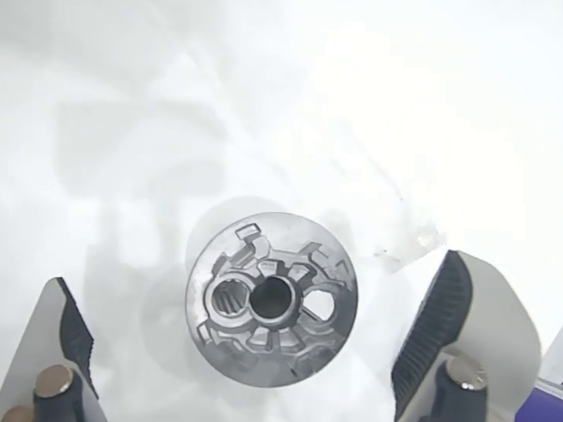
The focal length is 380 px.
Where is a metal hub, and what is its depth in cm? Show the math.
Pixel: (271, 322)
Edge pixels: (271, 212), (271, 386)
Size in pixels = 386 − 212 = 174 px
Physical size ≈ 5.7 cm
Distance from the camera = focal length × physical size ÷ size in pixels = 380 × 5.7 ÷ 174 = 12.4 cm
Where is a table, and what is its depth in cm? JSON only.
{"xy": [403, 25], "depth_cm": 17.9}
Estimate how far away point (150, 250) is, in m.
0.168
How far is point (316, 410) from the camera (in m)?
0.192
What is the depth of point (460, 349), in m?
0.079
